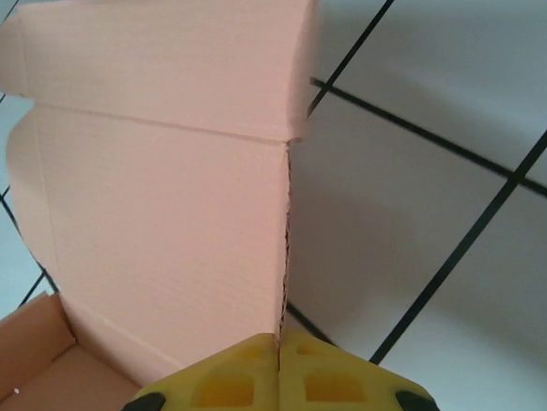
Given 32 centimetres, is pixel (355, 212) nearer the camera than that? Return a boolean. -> True
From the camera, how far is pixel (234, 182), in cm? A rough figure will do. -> Approximately 11 centimetres.
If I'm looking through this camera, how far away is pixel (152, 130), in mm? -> It's 122 millimetres away.
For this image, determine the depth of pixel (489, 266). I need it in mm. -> Close to 142 millimetres.
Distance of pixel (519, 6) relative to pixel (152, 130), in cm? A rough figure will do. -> My estimate is 17 centimetres.
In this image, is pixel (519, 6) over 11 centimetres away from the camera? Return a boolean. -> True
